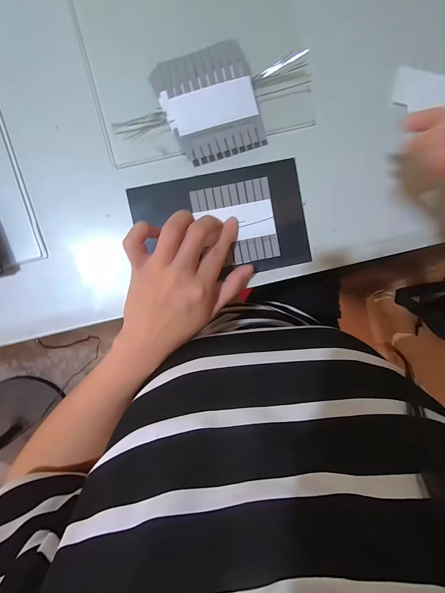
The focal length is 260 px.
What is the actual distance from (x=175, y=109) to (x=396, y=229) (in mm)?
251

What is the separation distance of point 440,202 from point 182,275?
0.265 meters

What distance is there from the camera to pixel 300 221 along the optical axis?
268 millimetres

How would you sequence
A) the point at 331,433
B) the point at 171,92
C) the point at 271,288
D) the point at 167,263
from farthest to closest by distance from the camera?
1. the point at 271,288
2. the point at 171,92
3. the point at 167,263
4. the point at 331,433

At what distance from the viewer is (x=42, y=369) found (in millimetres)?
1006

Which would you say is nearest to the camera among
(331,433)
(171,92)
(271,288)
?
(331,433)

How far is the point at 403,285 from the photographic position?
53.3cm

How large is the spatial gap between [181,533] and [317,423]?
109 mm

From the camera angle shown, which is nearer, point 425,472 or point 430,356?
point 425,472

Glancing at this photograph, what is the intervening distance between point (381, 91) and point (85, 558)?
451 mm

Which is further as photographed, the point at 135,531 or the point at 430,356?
the point at 430,356

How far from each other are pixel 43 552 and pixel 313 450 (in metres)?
0.187

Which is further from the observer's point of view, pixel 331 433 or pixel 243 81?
pixel 243 81

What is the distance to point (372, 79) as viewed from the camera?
27.2 cm

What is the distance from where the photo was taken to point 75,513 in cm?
17.9

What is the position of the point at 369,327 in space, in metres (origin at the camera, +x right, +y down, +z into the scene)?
(0.312, 0.066, 0.547)

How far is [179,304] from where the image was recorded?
0.722 ft

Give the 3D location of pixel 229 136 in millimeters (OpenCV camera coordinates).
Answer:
(6, -153, 247)

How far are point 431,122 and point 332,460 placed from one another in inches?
9.87

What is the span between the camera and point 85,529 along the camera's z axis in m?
0.160

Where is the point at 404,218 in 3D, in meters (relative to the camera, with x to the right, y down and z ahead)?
(0.189, -0.081, 0.268)

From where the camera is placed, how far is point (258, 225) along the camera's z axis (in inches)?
10.33

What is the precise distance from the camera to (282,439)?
0.591 feet
